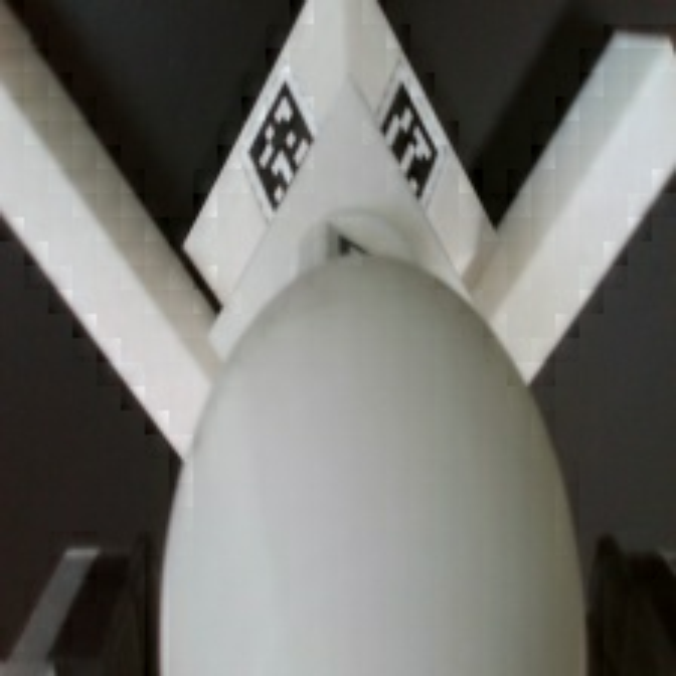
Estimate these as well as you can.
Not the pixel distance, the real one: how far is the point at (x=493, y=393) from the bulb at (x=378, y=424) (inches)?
0.7 inches.
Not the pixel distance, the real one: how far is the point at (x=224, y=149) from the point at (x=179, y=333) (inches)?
1.7 inches.
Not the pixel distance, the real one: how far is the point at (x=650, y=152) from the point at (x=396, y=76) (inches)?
3.3 inches.
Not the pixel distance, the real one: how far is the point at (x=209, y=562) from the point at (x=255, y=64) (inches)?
5.4 inches.
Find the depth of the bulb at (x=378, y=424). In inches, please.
2.3 inches.
